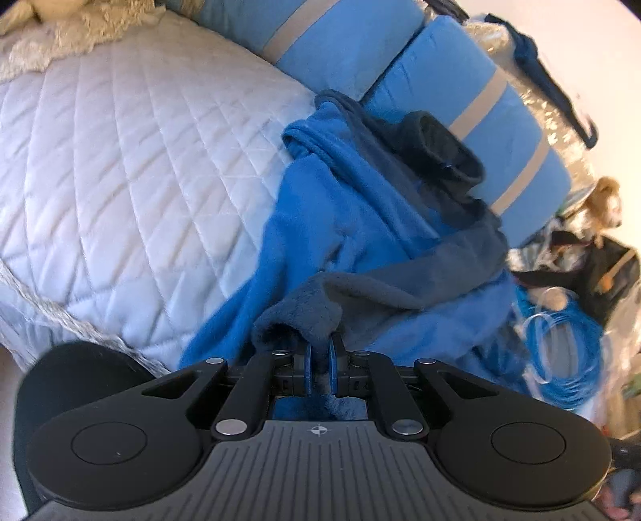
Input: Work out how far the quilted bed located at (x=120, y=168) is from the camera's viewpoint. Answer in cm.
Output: approx. 17.4 cm
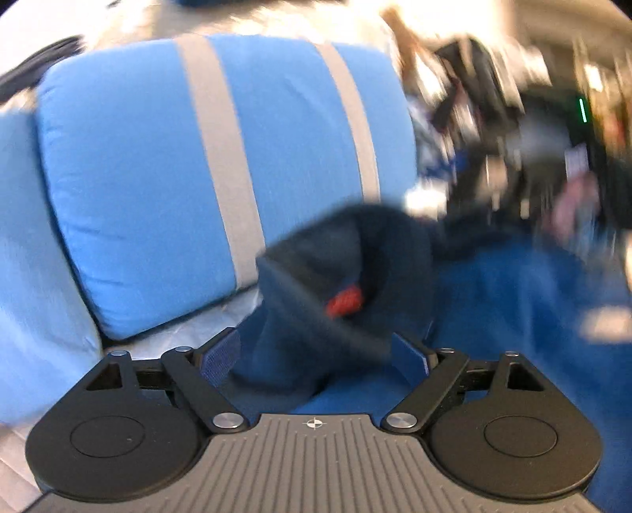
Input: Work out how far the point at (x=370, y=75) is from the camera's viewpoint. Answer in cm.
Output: approx. 44.3 cm
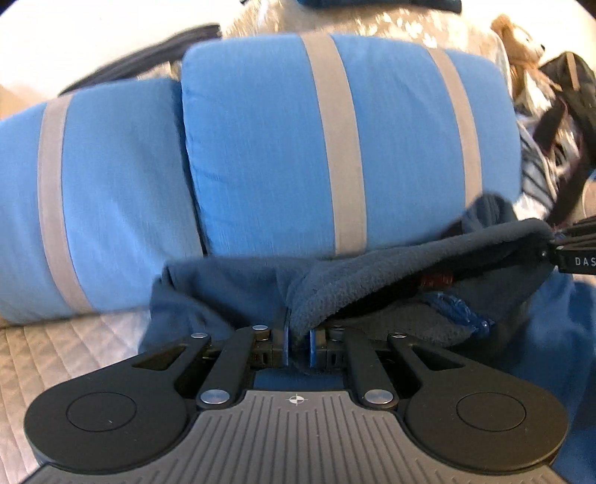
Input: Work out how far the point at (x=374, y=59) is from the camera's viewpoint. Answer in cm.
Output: approx. 31.5 cm
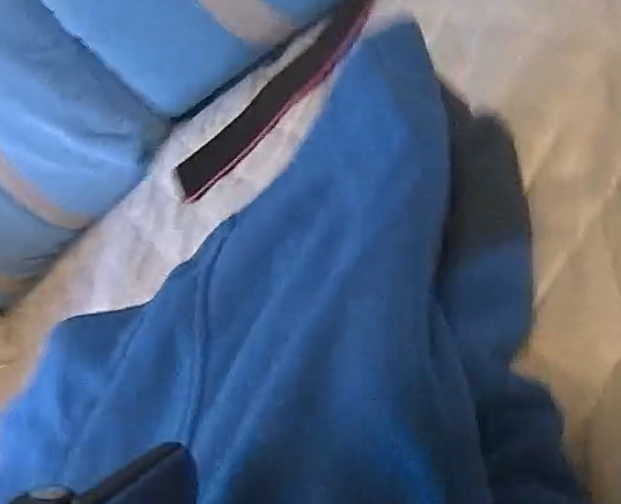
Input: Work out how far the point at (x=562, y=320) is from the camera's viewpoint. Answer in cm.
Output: approx. 23.0 cm
